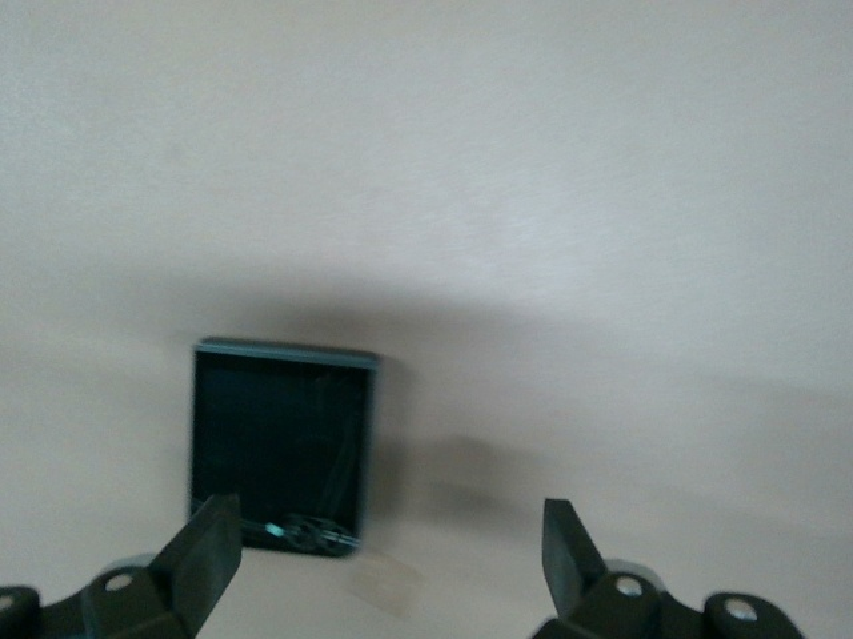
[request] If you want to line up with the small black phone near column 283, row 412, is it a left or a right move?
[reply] It's left for the small black phone near column 283, row 412.
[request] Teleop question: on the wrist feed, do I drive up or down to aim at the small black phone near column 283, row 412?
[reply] Should be up.
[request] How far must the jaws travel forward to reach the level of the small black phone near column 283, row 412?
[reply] The small black phone near column 283, row 412: 39 mm.
